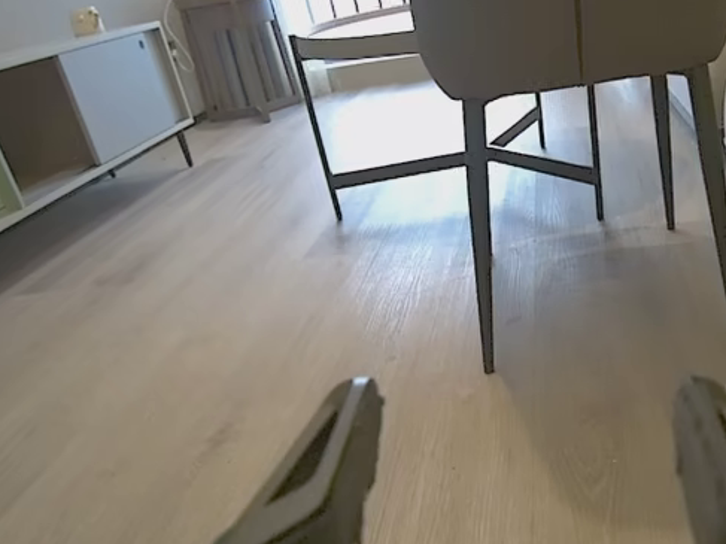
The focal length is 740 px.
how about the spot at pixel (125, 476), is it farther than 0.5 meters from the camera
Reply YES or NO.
YES
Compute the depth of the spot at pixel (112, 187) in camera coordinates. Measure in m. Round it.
about 3.0 meters
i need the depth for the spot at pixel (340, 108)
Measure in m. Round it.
about 3.5 meters
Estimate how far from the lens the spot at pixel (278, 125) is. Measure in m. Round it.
about 3.4 meters
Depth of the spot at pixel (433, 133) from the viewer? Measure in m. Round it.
about 2.7 meters
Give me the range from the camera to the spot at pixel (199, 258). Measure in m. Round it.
about 2.0 meters
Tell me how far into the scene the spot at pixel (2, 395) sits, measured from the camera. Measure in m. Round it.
about 1.5 meters
